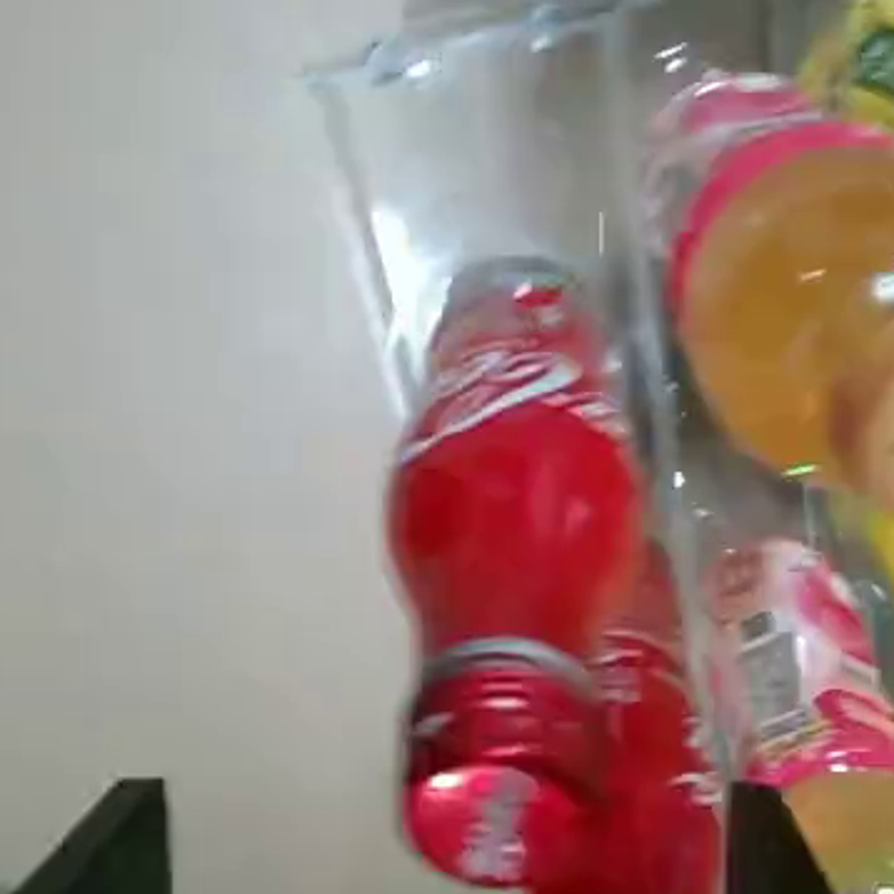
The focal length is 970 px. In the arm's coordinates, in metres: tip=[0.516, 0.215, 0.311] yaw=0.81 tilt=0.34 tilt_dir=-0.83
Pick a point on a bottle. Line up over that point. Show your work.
Bottle: pixel (847, 298)
Where the gripper would land: (514, 284)
Offset right in the image ≈ 0.065 m
Offset up in the image ≈ 0.071 m
Image right, in the arm's axes = (cos(yaw), sin(yaw)) = (cos(0.81), sin(0.81)) = (0.689, 0.724)
Image up, in the arm's axes = (-sin(yaw), cos(yaw)) = (-0.724, 0.689)
Move = offset right · image right + offset up · image up = 0.065 · (0.689, 0.724) + 0.071 · (-0.724, 0.689) = (-0.007, 0.096) m
Target = tip + move = (0.516, 0.215) + (-0.007, 0.096) = (0.509, 0.311) m
Distance to move = √((-0.007)² + 0.096²) = 0.096 m
Lined up before the move (within 0.02 m)? 0.096 ≥ 0.02, so no
